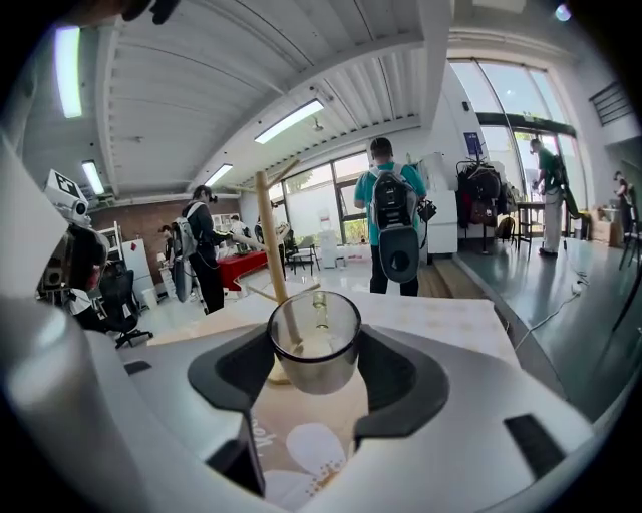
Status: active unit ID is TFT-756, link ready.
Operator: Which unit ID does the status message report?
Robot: The status message reports unit ID TFT-756.
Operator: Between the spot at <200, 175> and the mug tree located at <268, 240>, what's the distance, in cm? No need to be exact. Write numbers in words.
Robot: four hundred six centimetres
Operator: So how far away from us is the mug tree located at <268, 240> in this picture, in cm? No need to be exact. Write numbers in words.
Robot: twenty-three centimetres
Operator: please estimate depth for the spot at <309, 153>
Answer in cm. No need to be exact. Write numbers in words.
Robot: three hundred twenty-seven centimetres
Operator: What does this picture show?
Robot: A gripper with black fingers is at a clear cup in front of a wooden stand on a table, while people wearing backpacks stand around a bright, high-ceilinged room.
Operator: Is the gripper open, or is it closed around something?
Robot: Closed around a clear cup
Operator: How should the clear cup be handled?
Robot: Gently, without squeezing hard
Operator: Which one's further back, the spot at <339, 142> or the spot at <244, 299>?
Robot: the spot at <339, 142>
